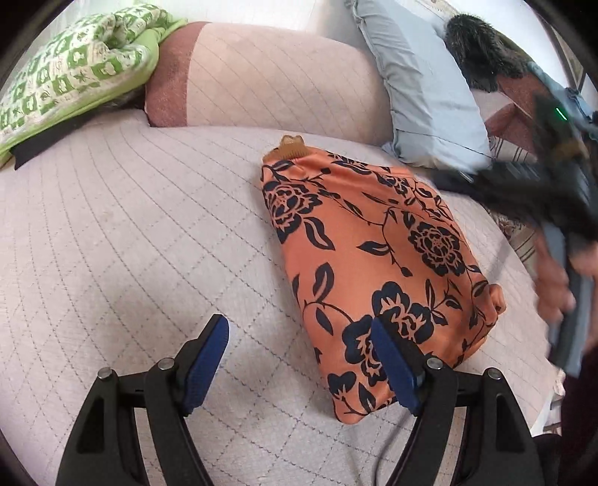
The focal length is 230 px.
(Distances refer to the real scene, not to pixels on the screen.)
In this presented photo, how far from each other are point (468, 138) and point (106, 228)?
673 millimetres

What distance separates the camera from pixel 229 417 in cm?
13.0

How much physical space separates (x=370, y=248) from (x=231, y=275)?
12.1cm

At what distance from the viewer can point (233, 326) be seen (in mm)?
172

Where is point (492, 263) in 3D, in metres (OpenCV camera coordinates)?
(0.381, 0.015, 0.333)

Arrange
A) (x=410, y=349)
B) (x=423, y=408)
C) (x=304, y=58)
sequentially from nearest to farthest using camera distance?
(x=423, y=408), (x=410, y=349), (x=304, y=58)

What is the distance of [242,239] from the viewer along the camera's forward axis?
0.733ft

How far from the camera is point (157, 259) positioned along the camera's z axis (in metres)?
0.183

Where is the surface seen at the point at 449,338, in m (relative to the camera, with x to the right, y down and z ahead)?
(0.129, 0.070, 0.156)

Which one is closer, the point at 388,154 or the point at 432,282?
the point at 432,282

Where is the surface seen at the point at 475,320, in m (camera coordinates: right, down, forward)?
(0.173, 0.063, 0.170)

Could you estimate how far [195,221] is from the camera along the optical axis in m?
0.219

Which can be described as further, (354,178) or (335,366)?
(354,178)

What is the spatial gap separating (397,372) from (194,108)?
1.533 feet

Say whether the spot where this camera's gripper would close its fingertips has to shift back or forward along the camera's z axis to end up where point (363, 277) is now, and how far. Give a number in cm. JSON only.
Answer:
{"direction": "forward", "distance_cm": 3.1}

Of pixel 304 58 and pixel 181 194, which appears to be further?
pixel 304 58

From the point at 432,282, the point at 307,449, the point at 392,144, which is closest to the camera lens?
the point at 307,449

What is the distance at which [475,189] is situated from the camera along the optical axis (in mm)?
151

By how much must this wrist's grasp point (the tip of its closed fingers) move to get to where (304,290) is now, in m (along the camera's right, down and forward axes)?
(0.004, -0.010, 0.036)

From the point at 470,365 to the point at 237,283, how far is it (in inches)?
11.32

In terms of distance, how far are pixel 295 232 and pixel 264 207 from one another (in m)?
0.083

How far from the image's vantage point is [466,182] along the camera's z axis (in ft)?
0.504

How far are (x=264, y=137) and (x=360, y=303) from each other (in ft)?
1.111

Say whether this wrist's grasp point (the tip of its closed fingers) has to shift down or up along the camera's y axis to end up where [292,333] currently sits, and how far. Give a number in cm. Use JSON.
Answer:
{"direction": "down", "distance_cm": 2.9}

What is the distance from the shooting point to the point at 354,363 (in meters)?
0.135

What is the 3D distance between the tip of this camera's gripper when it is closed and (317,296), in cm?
3.3

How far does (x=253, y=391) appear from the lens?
0.483ft
